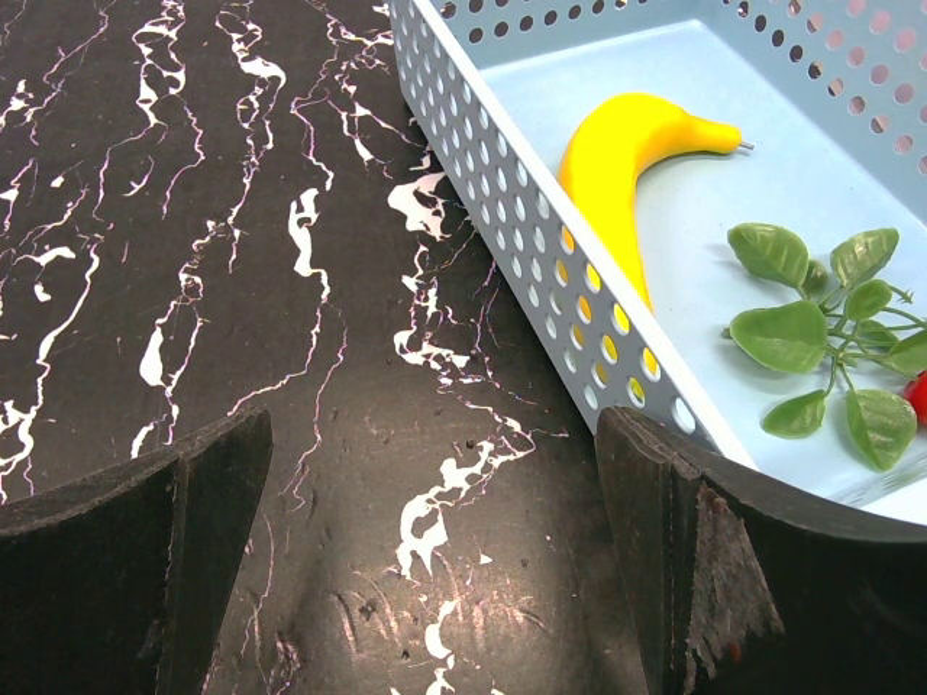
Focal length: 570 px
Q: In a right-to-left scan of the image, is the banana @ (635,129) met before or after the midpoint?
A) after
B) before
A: B) before
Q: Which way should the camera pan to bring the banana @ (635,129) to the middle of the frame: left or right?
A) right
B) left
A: A) right
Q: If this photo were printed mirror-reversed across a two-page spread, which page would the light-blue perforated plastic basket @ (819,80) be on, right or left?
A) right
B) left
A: B) left
